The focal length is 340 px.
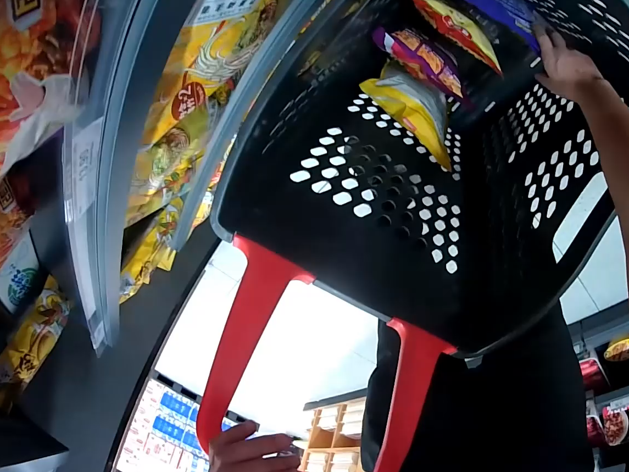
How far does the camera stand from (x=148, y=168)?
14.76 inches

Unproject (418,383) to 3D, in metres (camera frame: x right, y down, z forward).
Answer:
(0.121, 0.177, 0.363)

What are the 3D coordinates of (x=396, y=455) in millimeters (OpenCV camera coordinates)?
(82, 244, 311)

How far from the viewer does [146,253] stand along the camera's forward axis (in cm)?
60.6

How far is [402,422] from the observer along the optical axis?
330 millimetres

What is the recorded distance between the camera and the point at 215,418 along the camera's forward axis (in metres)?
0.28

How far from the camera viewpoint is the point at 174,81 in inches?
9.91

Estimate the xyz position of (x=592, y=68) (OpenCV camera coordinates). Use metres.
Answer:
(0.354, -0.253, 0.301)

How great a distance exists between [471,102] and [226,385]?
74.5 cm

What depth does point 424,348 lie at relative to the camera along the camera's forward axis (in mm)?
385

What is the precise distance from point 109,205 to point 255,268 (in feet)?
0.56

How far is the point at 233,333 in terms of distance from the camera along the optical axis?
31.9 cm

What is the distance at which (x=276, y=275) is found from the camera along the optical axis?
369 millimetres

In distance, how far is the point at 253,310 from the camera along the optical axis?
0.34 meters
